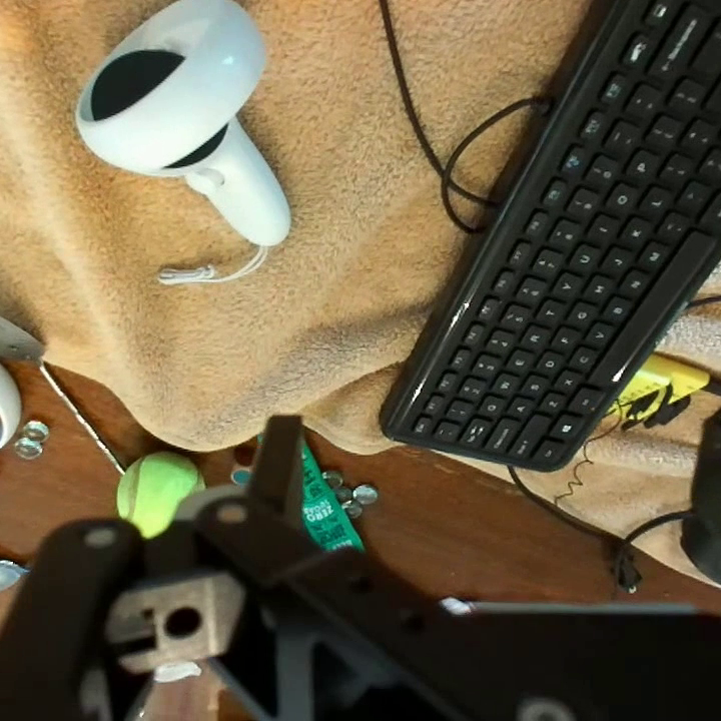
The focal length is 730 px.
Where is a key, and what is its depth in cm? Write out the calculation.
Pixel: (693, 253)
Opposite edges: (603, 384), (706, 236)
Size in the image = sqrt((706 - 603)^2 + (384 - 236)^2) = 180 px
Actual size: about 10.8 cm
Distance from the camera = focal length * actual size / size in the image = 730 * 10.8 / 180 = 43.8 cm
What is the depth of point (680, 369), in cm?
49.2
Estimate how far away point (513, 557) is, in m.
0.648
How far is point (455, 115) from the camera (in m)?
0.388
